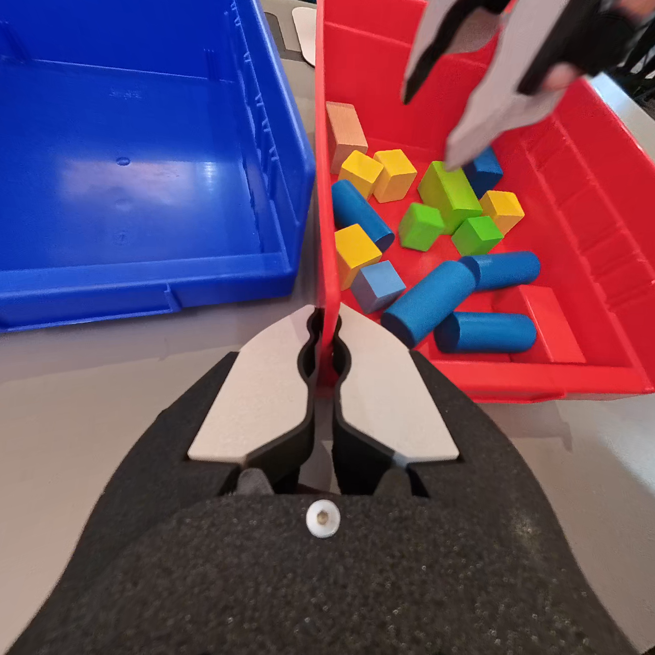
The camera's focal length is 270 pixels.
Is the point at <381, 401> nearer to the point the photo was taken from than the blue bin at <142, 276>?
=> Yes.
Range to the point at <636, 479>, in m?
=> Roughly 0.194 m.
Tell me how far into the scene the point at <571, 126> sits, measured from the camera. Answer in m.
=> It's about 0.218 m away.
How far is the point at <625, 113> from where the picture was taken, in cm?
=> 50.4 cm.
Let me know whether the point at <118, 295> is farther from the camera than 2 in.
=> Yes.
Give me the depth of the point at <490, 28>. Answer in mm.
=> I'd say 190 mm.
